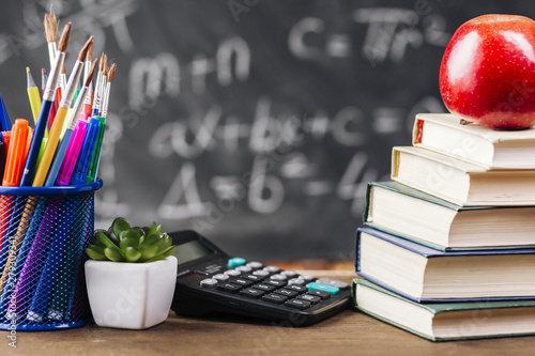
> Could you tell me whether the pen cap located at (86, 152) would fit into a gap 2 centimetres wide? (Y/N)
Y
> check: width of the white ceramic pot located at (131, 292) < 5 centimetres? (Y/N)
N
> The pen cap located at (86, 152): how long (cm)?
4.8 centimetres
> How wide is the purple pen located at (73, 152) where the fingers would close on it (cm)?
0.9 centimetres
